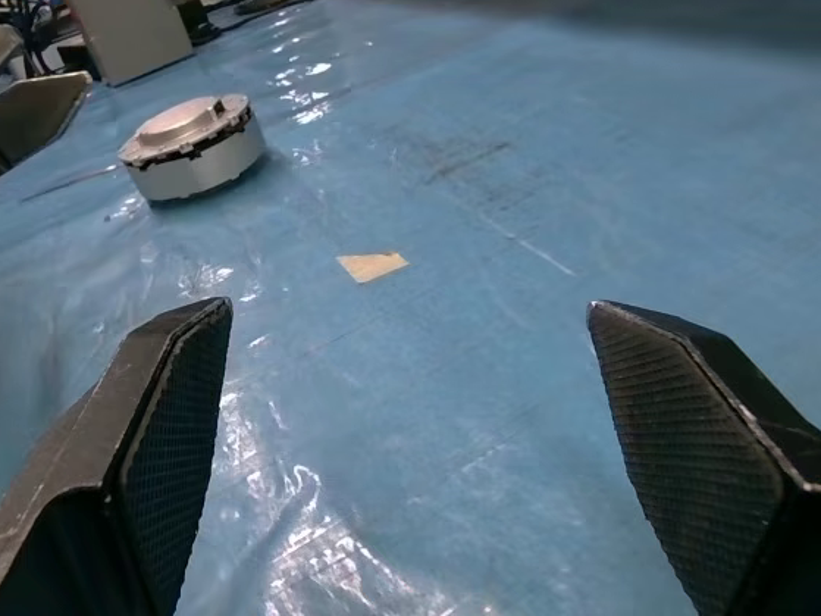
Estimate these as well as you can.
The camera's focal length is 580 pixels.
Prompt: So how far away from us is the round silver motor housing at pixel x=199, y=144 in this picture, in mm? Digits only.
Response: 340

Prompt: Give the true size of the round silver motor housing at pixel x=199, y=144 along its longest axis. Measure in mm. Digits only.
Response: 85

